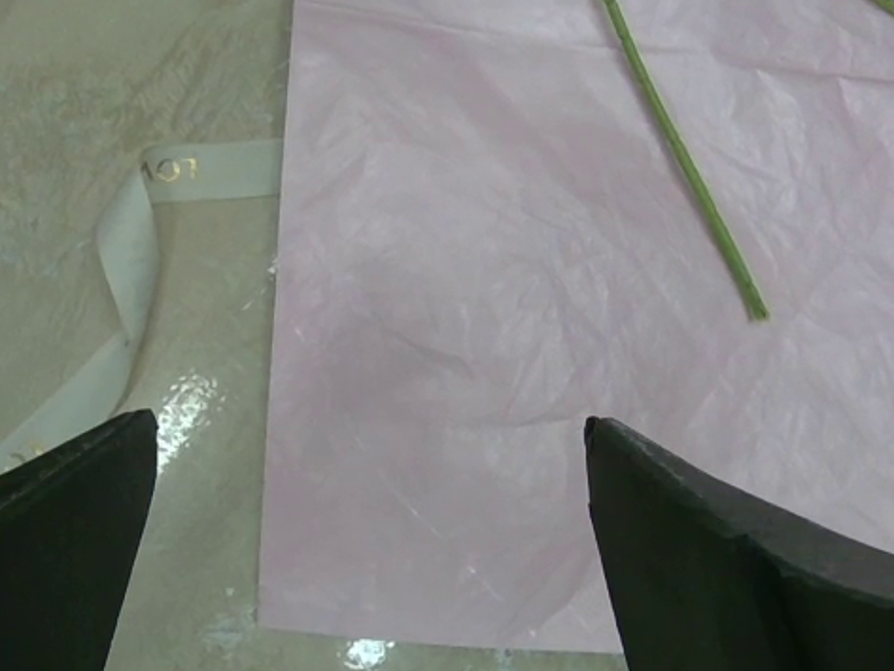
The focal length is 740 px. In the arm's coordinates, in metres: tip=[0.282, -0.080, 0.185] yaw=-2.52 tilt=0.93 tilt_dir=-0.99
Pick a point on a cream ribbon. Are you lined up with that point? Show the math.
Cream ribbon: pixel (142, 229)
Going straight down, the gripper lands at: (362, 401)
Gap right in the picture: about -0.090 m
Gap up in the picture: about 0.069 m
Picture right, in the arm's axes = (cos(yaw), sin(yaw)) = (cos(-2.52), sin(-2.52)) = (-0.813, -0.582)
Picture up, in the arm's axes = (-sin(yaw), cos(yaw)) = (0.582, -0.813)
Move = gap right * picture right + gap up * picture up = -0.090 * (-0.813, -0.582) + 0.069 * (0.582, -0.813) = (0.113, -0.004) m
Target = tip + move = (0.282, -0.080) + (0.113, -0.004) = (0.395, -0.084) m
Length of the move = sqrt(0.113^2 + (-0.004)^2) = 0.113 m
Lined up (within 0.02 m)? 0.113 >= 0.02, so no
